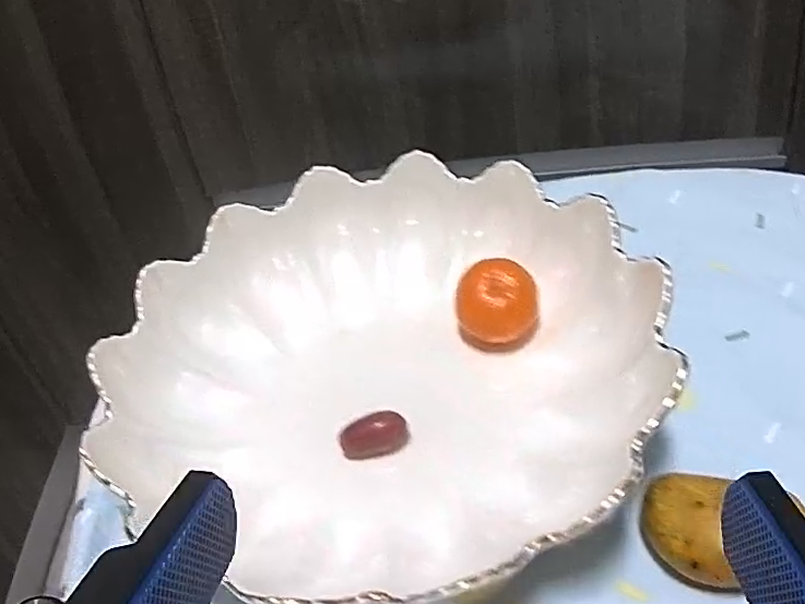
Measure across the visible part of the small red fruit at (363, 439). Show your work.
Real size ≈ 3.4 cm
Opposite edges: (340, 447), (407, 425)
Size in pixels = sqrt((407 - 340)^2 + (447 - 425)^2) = 71 px
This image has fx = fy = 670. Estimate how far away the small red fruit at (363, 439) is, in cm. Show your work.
Distance = focal length * real size / size in pixels = 670 * 3.4 / 71 = 32.1 cm
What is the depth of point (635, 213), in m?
0.447
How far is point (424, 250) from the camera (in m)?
0.403
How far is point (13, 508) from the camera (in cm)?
70.9
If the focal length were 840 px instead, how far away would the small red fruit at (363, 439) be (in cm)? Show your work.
Distance = focal length * real size / size in pixels = 840 * 3.4 / 71 = 40.2 cm
